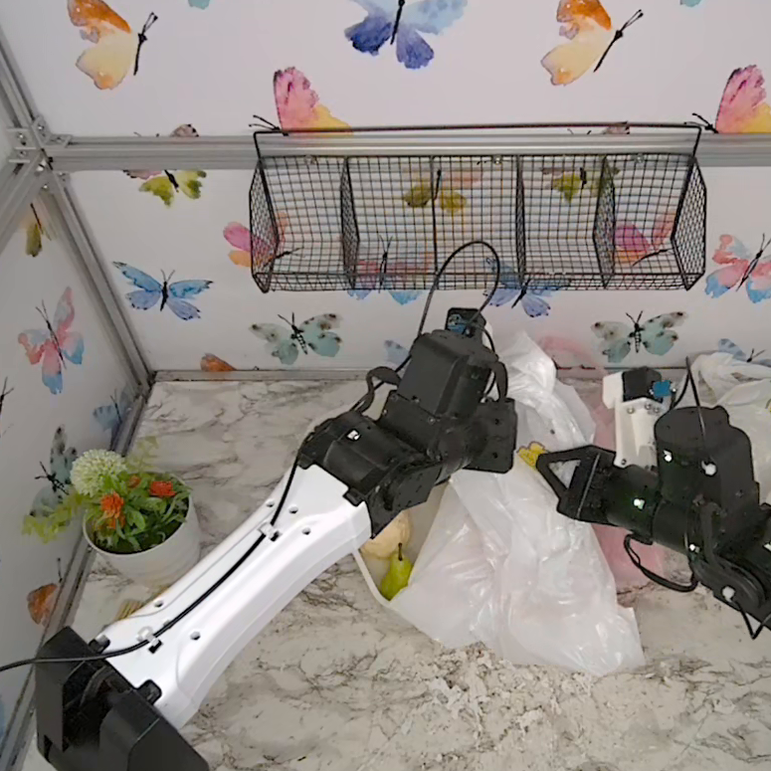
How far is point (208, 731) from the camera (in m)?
0.871
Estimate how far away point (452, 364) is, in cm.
55.0
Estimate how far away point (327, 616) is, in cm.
96.1
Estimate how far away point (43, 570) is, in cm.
90.7
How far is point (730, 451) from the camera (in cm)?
54.8
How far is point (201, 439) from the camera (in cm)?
115.3
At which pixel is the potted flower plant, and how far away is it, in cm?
(138, 526), 85.4 cm
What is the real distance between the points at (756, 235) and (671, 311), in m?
0.168
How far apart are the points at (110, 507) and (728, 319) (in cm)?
92.5
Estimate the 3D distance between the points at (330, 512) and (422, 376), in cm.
12.8
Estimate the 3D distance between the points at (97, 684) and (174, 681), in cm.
8.5
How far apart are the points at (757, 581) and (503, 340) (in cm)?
32.2
